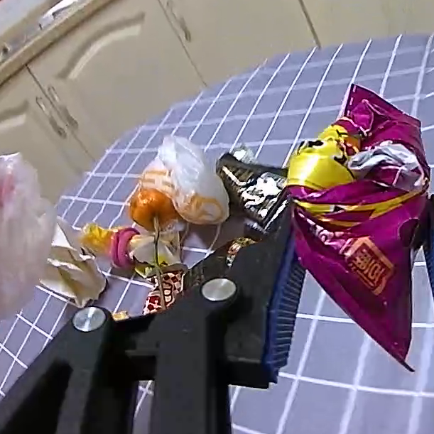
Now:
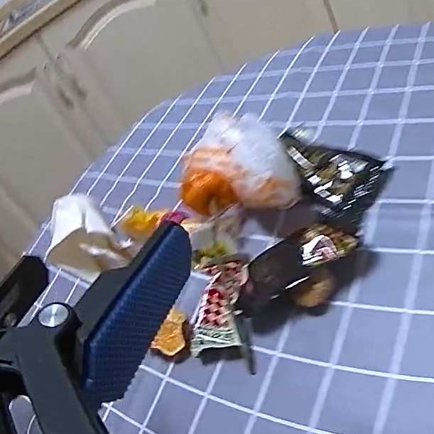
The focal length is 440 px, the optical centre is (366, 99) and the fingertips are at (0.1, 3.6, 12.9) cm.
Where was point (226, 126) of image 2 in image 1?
[170, 149]
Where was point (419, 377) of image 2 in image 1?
[320, 380]
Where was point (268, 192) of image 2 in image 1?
[196, 209]
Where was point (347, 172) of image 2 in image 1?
[274, 188]
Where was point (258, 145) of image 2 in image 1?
[189, 166]
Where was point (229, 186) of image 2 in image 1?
[171, 203]
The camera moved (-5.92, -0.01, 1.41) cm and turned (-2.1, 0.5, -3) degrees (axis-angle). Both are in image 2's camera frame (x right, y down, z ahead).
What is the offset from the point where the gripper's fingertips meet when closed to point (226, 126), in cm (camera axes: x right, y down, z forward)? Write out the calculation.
Same point in image 1: (170, 149)
Lens distortion: too large to triangulate
Estimated depth ≈ 32.0 cm
Right of the camera ≈ -10.6 cm
Down from the camera ≈ 2.0 cm
Offset = (right, down, depth) − fingertips = (-10.6, 2.0, 32.0) − (0.1, 3.6, 12.9) = (-10.7, -1.6, 19.1) cm
Would the fingertips close on that exact spot? no
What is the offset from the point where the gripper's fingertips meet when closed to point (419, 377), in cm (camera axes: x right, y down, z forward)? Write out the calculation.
Same point in image 1: (320, 380)
Lens distortion: too large to triangulate
Estimated depth ≈ 18.5 cm
Right of the camera ≈ 2.6 cm
Down from the camera ≈ 13.8 cm
Offset = (right, down, depth) − fingertips = (2.6, 13.8, 18.5) − (0.1, 3.6, 12.9) = (2.5, 10.2, 5.6) cm
Would the fingertips close on that exact spot? no
